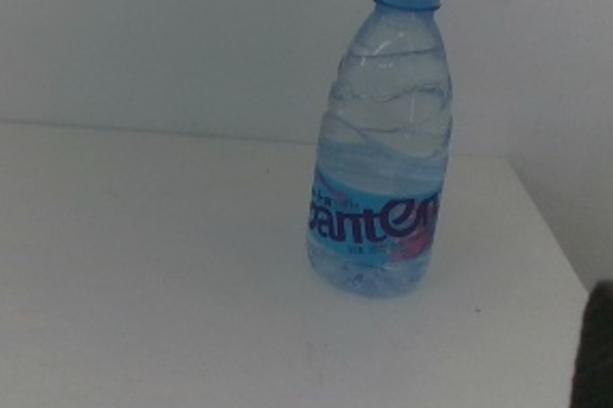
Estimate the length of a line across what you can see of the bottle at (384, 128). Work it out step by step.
Real span: about 6.0 cm
Edge pixels: (323, 121), (450, 137)
Apparent span = sqrt((450 - 323)^2 + (137 - 121)^2) = 128 px
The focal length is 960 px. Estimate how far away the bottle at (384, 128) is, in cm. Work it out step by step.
Depth = focal length * real span / apparent span = 960 * 6.0 / 128 = 45.0 cm
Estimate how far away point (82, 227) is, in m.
0.521
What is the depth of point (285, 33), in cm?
62.0
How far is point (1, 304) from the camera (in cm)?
45.0
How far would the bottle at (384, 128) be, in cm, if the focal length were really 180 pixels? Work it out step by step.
Depth = focal length * real span / apparent span = 180 * 6.0 / 128 = 8.4 cm
